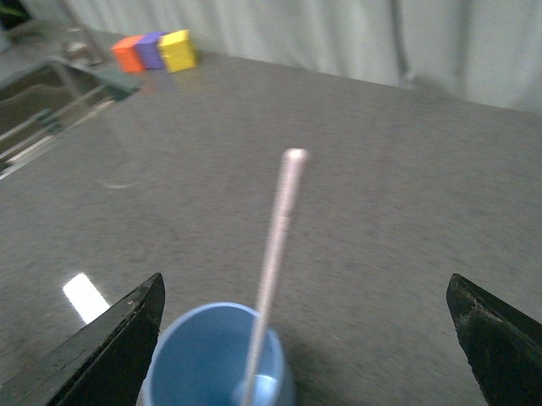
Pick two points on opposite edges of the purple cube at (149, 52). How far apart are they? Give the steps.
True size ≈ 7.7 cm
Edges: (148, 68), (151, 33)
Apparent size = √((151 - 148)² + (68 - 33)²) = 35 px
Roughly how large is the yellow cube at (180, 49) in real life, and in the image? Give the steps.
True size ≈ 6.9 cm
Edges: (162, 56), (192, 46)
Apparent size = √((192 - 162)² + (56 - 46)²) = 32 px
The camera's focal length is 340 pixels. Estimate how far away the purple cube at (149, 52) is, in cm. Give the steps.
Depth = focal length · true size / apparent size = 340 · 7.7 / 35 = 74.8 cm
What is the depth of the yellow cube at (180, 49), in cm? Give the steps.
Depth = focal length · true size / apparent size = 340 · 6.9 / 32 = 73.3 cm
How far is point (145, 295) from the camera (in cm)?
8.5
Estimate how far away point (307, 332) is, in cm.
29.3
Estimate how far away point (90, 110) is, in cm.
80.1
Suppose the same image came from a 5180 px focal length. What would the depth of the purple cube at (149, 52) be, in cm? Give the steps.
Depth = focal length · true size / apparent size = 5180 · 7.7 / 35 = 1139.6 cm
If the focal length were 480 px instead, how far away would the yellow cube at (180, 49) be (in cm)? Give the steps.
Depth = focal length · true size / apparent size = 480 · 6.9 / 32 = 103.5 cm
